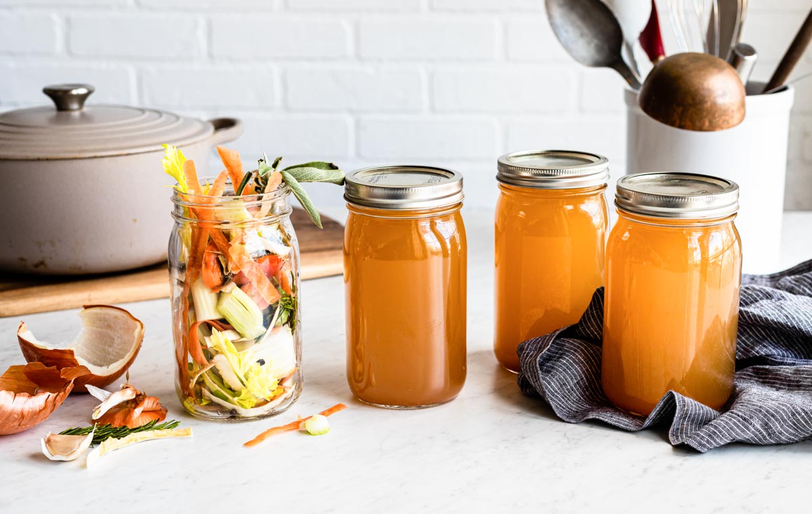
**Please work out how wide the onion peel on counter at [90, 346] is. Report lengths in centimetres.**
6.5 cm

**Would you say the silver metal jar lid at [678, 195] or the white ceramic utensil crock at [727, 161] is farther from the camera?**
the white ceramic utensil crock

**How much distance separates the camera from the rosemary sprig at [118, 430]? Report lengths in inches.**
39.0 in

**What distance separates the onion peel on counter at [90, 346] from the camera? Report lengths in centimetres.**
110.8 cm

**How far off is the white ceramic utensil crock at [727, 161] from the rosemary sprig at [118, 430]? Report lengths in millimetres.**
619 mm

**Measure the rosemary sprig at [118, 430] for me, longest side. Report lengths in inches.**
3.4 in

